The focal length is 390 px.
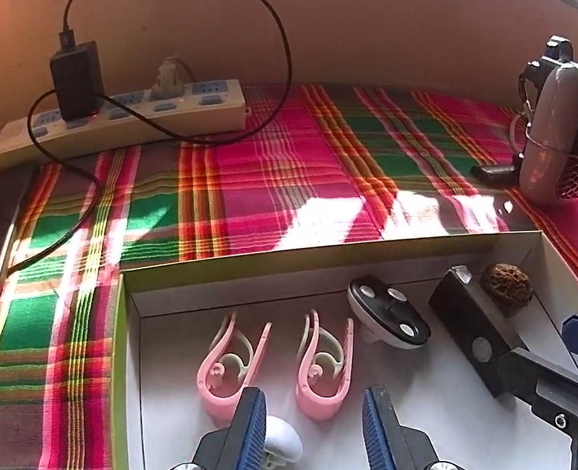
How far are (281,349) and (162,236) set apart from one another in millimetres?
107

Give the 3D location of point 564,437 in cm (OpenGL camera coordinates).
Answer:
(14.1, -9.8, -14.3)

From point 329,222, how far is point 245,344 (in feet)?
0.358

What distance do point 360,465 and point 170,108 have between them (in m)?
0.306

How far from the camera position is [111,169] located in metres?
0.296

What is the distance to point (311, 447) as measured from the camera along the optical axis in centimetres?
14.3

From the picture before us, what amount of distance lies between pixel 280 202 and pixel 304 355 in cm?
12.5

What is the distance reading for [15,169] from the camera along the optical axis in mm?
284

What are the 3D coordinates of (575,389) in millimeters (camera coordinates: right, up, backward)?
(92, -46, -93)

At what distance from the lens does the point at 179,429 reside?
14.5 centimetres

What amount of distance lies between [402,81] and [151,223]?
376 mm

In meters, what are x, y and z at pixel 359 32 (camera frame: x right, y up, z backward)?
(0.077, 0.243, -0.414)

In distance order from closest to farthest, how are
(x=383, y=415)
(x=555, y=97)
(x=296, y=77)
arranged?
(x=383, y=415) → (x=555, y=97) → (x=296, y=77)

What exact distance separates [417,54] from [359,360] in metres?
0.415

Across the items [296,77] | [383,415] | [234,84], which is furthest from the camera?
[296,77]

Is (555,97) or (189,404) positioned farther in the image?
(555,97)

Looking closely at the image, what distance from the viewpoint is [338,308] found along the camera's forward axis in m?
0.196

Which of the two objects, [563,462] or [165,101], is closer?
[563,462]

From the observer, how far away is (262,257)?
177mm

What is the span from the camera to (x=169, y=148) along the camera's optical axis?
12.40 inches

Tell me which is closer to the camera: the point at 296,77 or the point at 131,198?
the point at 131,198

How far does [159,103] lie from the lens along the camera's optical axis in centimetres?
33.1

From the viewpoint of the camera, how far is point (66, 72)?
0.283 m
